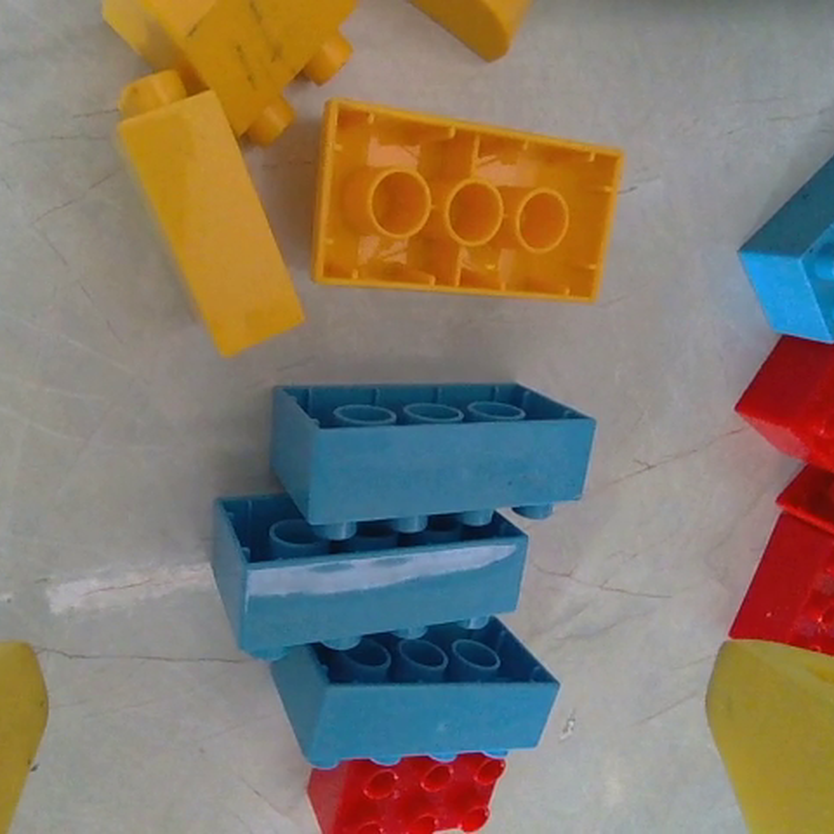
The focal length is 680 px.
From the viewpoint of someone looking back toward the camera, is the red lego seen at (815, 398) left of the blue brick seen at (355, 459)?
yes

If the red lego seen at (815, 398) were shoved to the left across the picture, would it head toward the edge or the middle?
the middle

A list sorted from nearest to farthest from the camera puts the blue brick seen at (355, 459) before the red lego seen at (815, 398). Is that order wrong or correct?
correct

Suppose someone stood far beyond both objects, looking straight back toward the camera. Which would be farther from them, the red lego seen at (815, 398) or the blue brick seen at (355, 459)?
the blue brick

